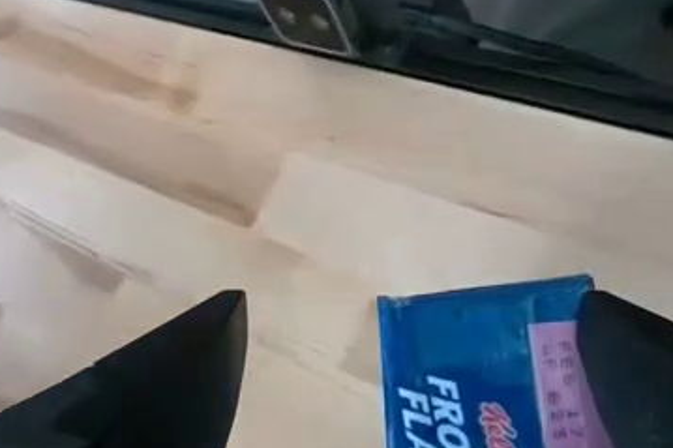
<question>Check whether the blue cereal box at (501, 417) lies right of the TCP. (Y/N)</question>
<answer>Y.</answer>
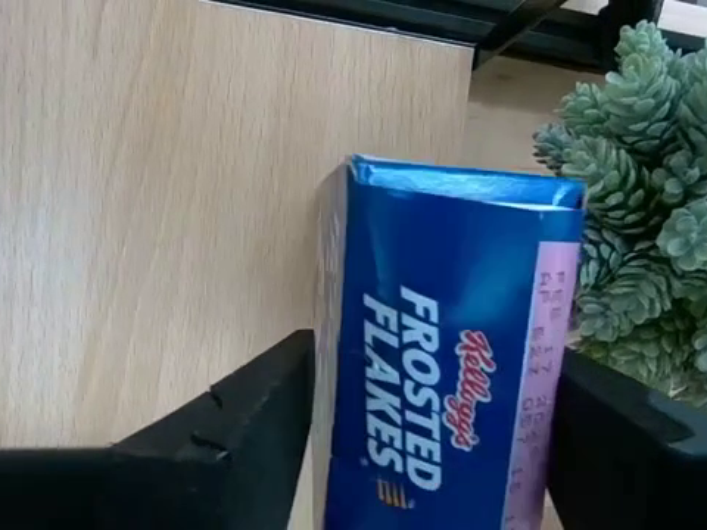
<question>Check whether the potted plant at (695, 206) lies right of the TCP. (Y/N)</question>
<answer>Y.</answer>
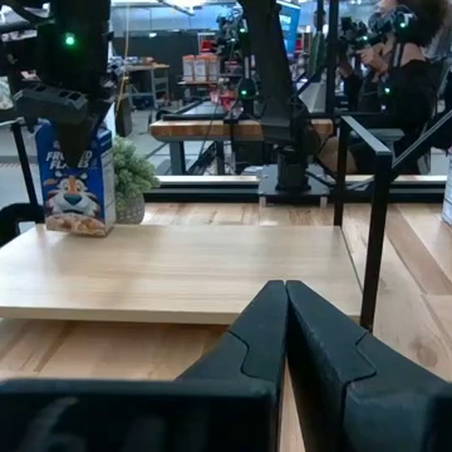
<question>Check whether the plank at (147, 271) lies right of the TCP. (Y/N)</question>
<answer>N.</answer>
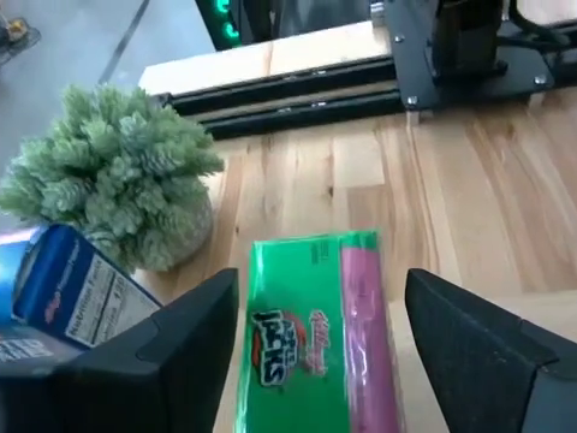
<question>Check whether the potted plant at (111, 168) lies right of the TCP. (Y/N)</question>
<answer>N.</answer>
